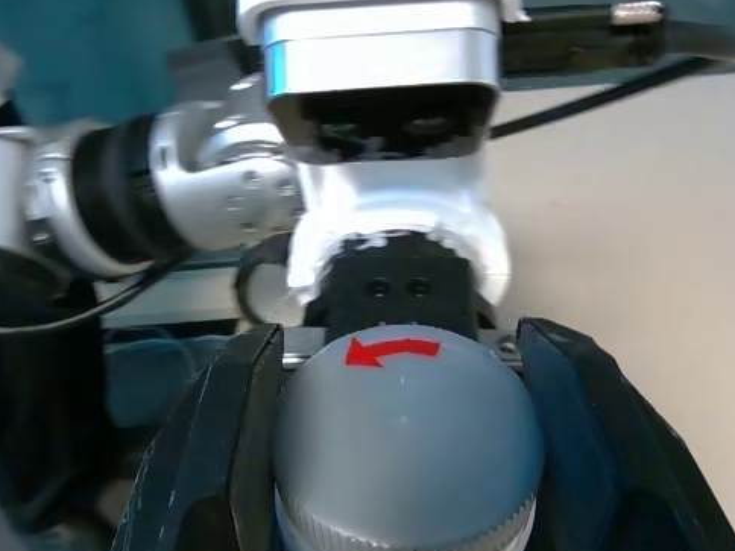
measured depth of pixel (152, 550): 7.0 cm
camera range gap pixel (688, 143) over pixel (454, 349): 43.6 cm
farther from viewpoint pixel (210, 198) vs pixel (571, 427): pixel (210, 198)
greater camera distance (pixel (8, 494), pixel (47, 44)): pixel (47, 44)
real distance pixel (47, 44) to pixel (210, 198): 122.5 cm
